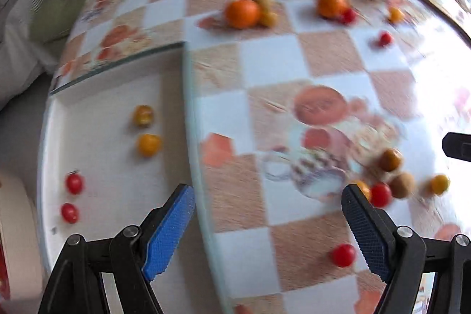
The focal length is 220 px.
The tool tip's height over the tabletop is 2 in.
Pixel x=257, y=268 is 0 in above the tabletop.
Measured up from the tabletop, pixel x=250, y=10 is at 1 in.
